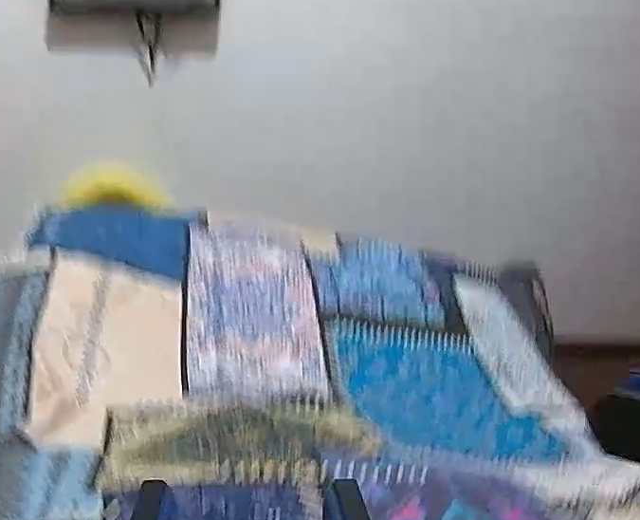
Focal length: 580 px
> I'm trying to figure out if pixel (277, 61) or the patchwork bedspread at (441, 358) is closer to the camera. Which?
The patchwork bedspread at (441, 358).
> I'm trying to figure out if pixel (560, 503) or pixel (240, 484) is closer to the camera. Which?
Pixel (240, 484).
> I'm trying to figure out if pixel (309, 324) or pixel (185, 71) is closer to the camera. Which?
Pixel (309, 324).
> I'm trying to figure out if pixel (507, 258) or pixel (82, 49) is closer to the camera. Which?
Pixel (82, 49).
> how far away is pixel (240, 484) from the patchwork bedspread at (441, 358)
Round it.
44 centimetres.
